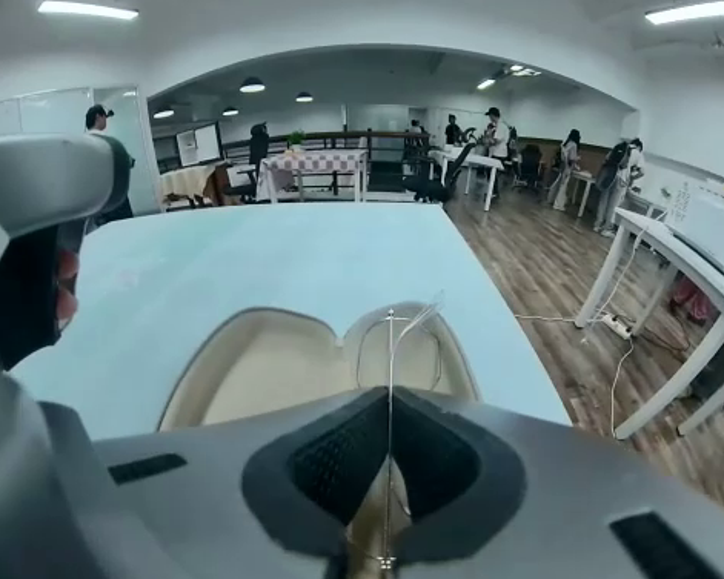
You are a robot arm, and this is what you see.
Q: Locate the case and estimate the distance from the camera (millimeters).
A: <260, 369>, 181 mm
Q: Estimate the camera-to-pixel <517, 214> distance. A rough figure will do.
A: 2786 mm
